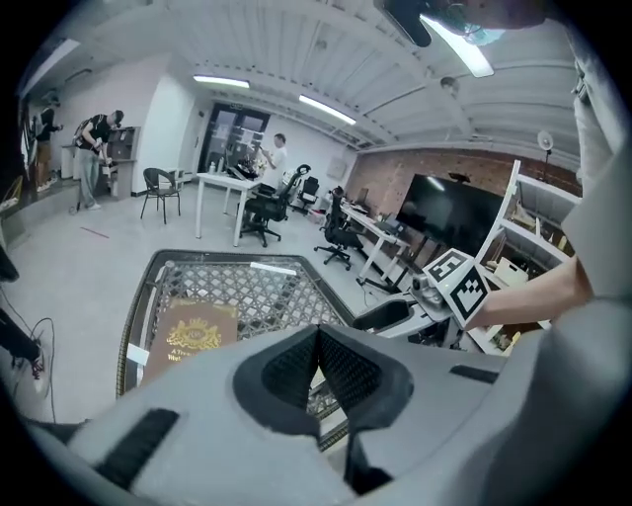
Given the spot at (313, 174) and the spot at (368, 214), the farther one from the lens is the spot at (313, 174).
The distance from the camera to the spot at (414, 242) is 210 cm.
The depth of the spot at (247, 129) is 355 cm.
